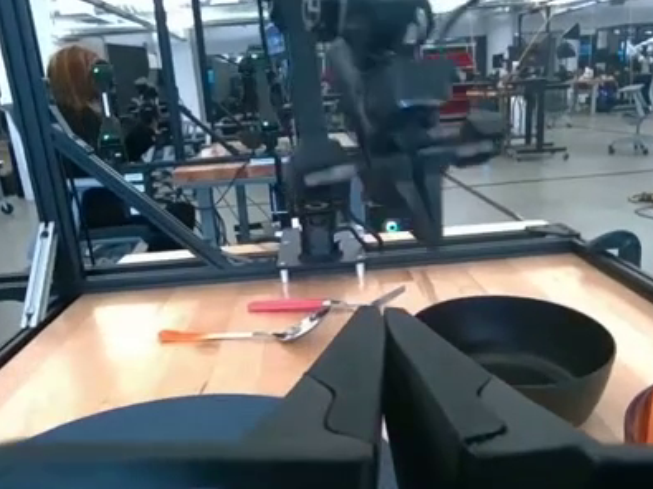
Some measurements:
Prompt: please estimate depth for pixel (591,123)
Tell me briefly.
Response: Pixel (591,123) sits 501.2 cm from the camera.

Prompt: Tell me the distance from the camera to pixel (576,412). Tell me briefly.
Response: Pixel (576,412) has a depth from the camera of 36.8 cm.

Prompt: What distance separates pixel (557,99) from the camera? Tell me briefly.
Response: The camera sees pixel (557,99) at a depth of 465.0 cm.

Prompt: From the camera's point of view, is pixel (422,266) more than 120 cm away?
Response: no

Prompt: Give the range difference of pixel (9,15) relative to pixel (438,71). Use a full sentence.
Response: Seen from the camera, pixel (9,15) lies further off than pixel (438,71) by about 22.3 cm.

Prompt: depth of pixel (438,354)
Tell me briefly.
Response: Looking through the camera, pixel (438,354) is about 8.0 cm away.

